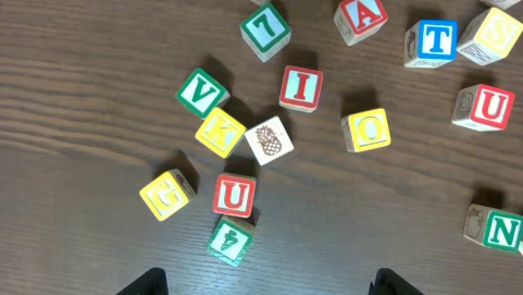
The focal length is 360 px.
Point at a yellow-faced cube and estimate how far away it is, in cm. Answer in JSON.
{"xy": [364, 125], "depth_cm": 27.7}
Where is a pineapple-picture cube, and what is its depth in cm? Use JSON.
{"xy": [268, 137], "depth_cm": 27.8}
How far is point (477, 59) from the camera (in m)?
0.295
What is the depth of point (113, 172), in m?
0.312
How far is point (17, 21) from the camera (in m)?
0.306
